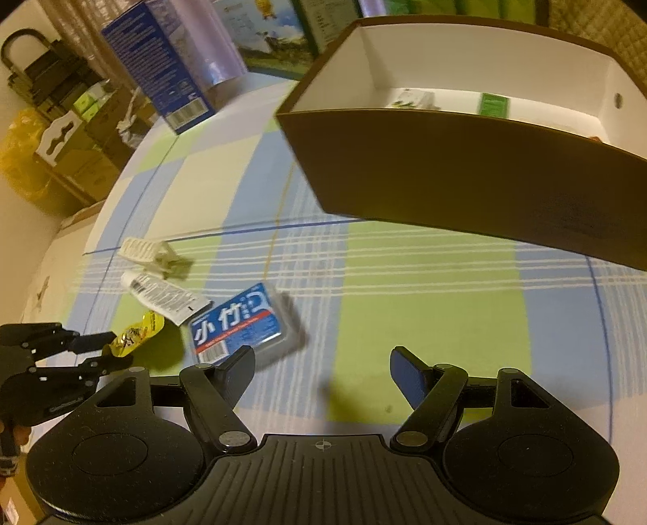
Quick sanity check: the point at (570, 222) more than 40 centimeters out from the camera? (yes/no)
no

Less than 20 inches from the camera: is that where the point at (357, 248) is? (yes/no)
yes

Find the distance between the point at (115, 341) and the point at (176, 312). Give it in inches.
3.0 inches

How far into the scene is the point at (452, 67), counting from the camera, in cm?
29.5 centimeters

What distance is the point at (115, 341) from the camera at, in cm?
24.4 centimeters

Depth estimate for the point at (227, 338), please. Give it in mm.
221 millimeters

